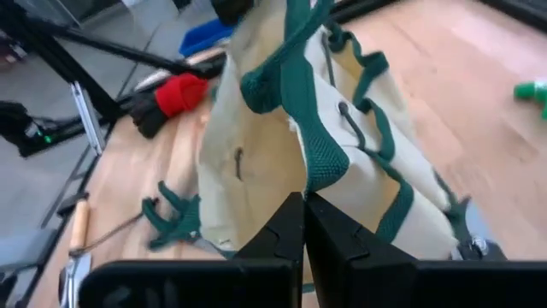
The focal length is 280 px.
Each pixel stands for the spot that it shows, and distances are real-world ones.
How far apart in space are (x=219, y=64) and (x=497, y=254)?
52.9 cm

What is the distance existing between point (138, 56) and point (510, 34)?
23.78 inches

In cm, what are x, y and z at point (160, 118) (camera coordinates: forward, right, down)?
(52.0, -21.7, -7.0)

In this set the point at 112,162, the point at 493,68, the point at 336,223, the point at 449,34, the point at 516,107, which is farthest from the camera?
the point at 112,162

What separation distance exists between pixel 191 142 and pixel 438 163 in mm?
360

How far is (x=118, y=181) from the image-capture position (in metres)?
0.47

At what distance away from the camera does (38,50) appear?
0.51m

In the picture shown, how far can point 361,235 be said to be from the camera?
69mm

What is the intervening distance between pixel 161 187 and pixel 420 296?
40.5 cm

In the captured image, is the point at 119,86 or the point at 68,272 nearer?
the point at 68,272

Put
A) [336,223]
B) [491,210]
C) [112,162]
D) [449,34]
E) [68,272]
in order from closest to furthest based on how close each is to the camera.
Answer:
[336,223], [491,210], [68,272], [449,34], [112,162]

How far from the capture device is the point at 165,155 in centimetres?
46.7

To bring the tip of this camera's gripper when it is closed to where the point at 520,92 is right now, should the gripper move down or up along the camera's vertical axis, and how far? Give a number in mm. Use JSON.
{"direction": "up", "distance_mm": 83}

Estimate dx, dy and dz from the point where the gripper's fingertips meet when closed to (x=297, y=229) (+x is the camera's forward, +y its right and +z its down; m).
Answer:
(-0.037, -0.005, 0.001)

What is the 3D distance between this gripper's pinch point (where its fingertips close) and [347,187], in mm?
21

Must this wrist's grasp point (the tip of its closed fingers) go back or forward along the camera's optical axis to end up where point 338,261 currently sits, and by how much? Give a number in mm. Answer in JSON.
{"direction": "back", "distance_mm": 46}

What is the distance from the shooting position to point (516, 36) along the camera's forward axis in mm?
348

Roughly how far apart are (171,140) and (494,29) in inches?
20.39

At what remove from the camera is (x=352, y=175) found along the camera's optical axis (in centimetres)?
11.5

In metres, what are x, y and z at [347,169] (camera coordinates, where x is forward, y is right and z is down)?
(0.112, 0.029, 0.006)

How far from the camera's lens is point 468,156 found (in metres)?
0.27

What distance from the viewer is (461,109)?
30.6 centimetres

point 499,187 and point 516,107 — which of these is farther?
point 516,107

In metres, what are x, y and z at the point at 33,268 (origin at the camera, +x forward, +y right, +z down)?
(0.399, -0.352, 0.164)

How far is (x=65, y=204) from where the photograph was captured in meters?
0.47

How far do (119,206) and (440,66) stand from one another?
0.50 metres
